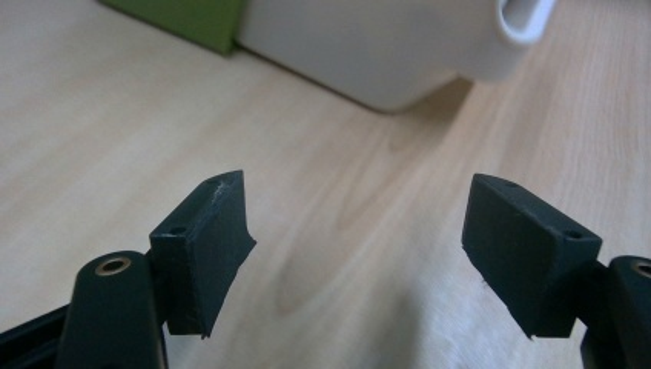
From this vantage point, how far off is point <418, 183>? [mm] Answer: 148 mm
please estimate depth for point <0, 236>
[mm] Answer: 122 mm
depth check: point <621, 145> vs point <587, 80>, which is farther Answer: Point <587, 80>
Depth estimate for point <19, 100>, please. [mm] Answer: 164 mm
